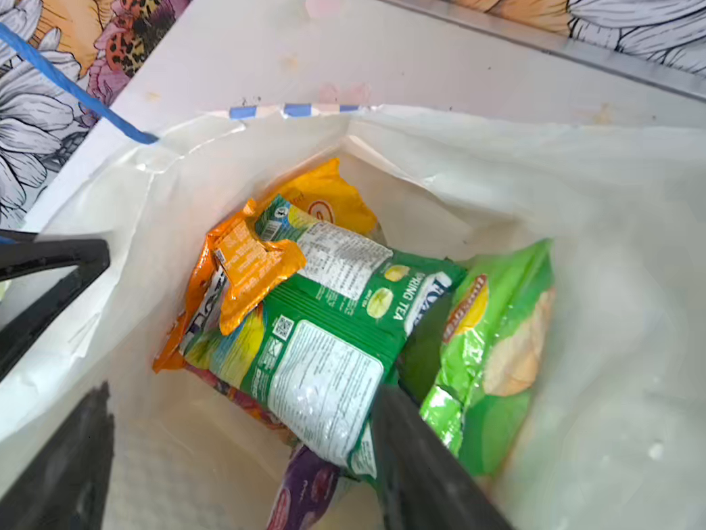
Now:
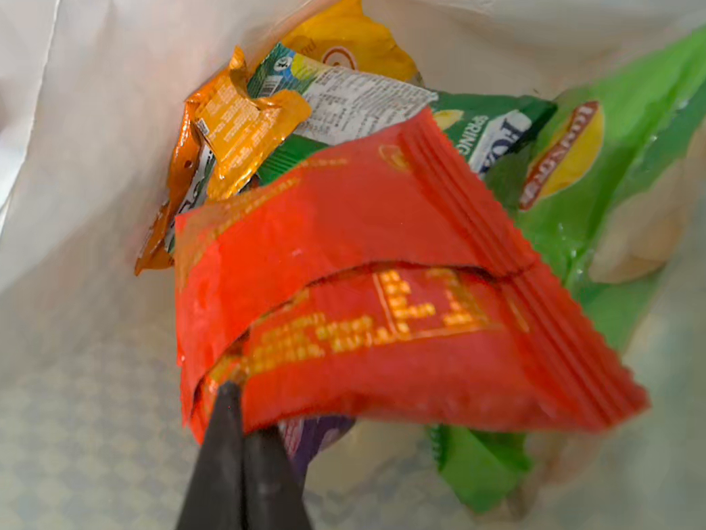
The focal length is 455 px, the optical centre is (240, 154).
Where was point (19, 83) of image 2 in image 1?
[124, 230]
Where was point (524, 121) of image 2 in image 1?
[447, 280]
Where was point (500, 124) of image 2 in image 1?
[432, 280]
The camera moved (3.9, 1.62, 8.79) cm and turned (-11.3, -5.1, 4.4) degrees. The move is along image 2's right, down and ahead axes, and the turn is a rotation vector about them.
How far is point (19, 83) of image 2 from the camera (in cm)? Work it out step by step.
Same point in image 1: (124, 230)
Lens distortion: small
Without the rotation = (124, 230) rotated by (11.3, 5.1, -4.4) degrees = (170, 146)
Parallax in x = 170 − 19 = 151 px
Pixels from centre = 170 − 240 = -70 px
Depth = (focal length × move right − pixels from centre × move ahead) ÷ parallax = (455 × 3.9 − (-70) × 8.79) ÷ 151 = (1774.5 − (-615.3)) ÷ 151 = 2389.8 ÷ 151 = 15.8 cm
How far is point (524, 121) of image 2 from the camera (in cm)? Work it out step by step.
Same point in image 1: (447, 280)
Lens distortion: small, but non-square pixels can throw off triangulation
Estimated depth ≈ 17.0 cm
